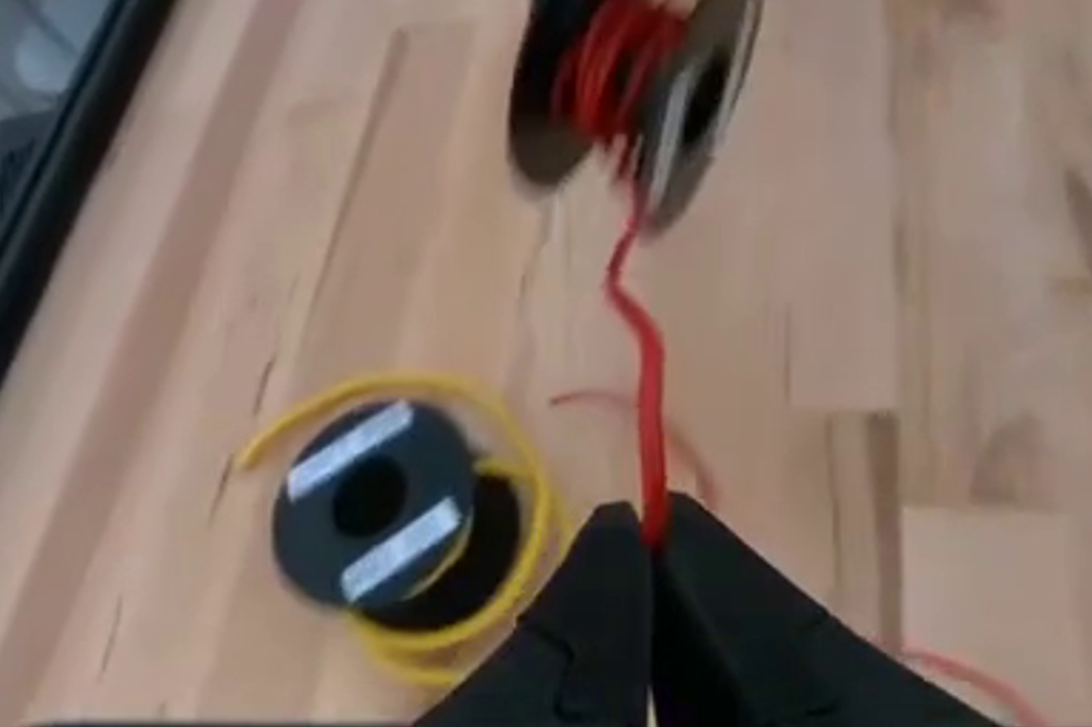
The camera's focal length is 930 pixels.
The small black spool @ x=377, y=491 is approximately 6.5 centimetres in width.
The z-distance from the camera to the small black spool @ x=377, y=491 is 27.6 centimetres.
